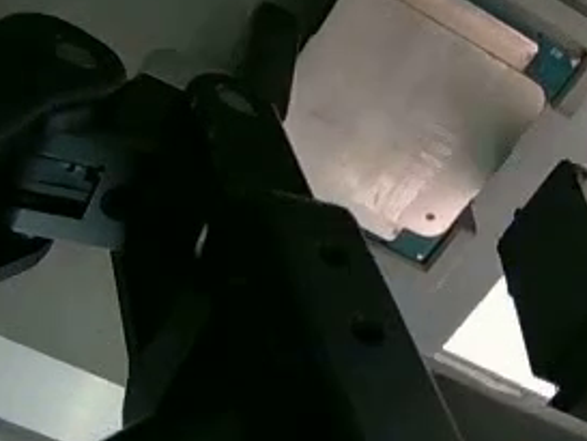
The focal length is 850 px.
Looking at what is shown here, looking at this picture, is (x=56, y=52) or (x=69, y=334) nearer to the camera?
(x=56, y=52)

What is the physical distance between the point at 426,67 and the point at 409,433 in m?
0.090

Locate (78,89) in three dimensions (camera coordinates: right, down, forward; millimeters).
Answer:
(-25, -16, 102)

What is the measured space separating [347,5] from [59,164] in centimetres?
6.1

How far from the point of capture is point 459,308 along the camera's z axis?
195 mm

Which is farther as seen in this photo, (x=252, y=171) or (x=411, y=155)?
(x=411, y=155)

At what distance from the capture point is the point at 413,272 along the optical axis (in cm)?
17.5

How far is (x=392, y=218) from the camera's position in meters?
0.165

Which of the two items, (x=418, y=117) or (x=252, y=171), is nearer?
(x=252, y=171)

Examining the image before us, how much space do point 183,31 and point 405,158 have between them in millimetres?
49

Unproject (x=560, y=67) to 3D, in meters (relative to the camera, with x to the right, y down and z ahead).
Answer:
(0.048, -0.027, 0.148)

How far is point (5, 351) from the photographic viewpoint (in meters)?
0.217

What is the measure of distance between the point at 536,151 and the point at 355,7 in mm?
53

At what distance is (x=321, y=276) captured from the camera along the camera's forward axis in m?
0.084

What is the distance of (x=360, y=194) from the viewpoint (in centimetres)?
16.3

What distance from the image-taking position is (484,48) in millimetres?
145

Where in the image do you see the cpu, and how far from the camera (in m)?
(401, 117), 0.152 m

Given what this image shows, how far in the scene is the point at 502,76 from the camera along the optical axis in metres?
0.147
